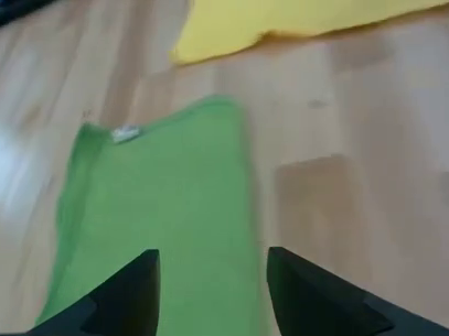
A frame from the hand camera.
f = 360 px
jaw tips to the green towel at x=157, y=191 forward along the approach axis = 167 millimeters
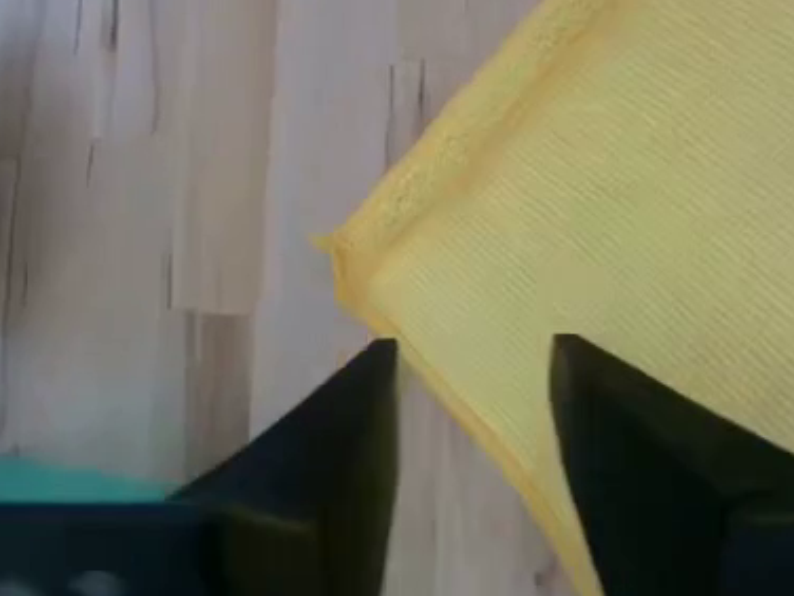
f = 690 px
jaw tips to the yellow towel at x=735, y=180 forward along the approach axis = 57 millimeters
